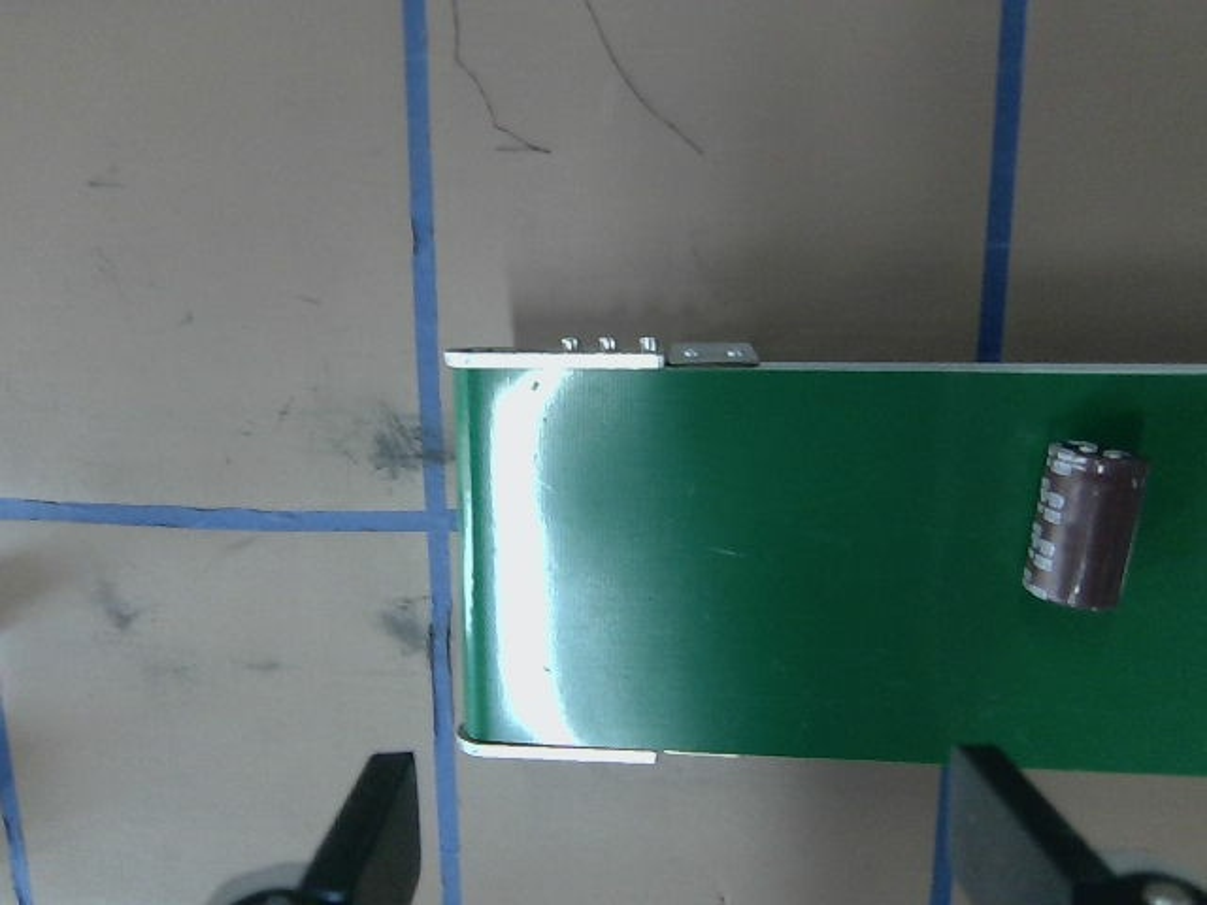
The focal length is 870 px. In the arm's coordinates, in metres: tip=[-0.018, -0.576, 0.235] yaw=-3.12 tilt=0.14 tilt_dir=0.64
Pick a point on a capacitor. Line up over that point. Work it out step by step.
Capacitor: pixel (1091, 489)
Spot straight below the gripper: (692, 525)
Gap right in the image ≈ 0.133 m
Gap up in the image ≈ 0.019 m
Image right, in the arm's axes = (cos(yaw), sin(yaw)) = (cos(-3.12), sin(-3.12)) = (-1.000, -0.022)
Image up, in the arm's axes = (-sin(yaw), cos(yaw)) = (0.022, -1.000)
Move = gap right × image right + gap up × image up = 0.133 × (-1.000, -0.022) + 0.019 × (0.022, -1.000) = (-0.133, -0.022) m
New position = tip + move = (-0.018, -0.576) + (-0.133, -0.022) = (-0.151, -0.598) m
Length of the move = √((-0.133)² + (-0.022)²) = 0.135 m
Lined up before moving (within 0.02 m)? 0.135 ≥ 0.02, so no
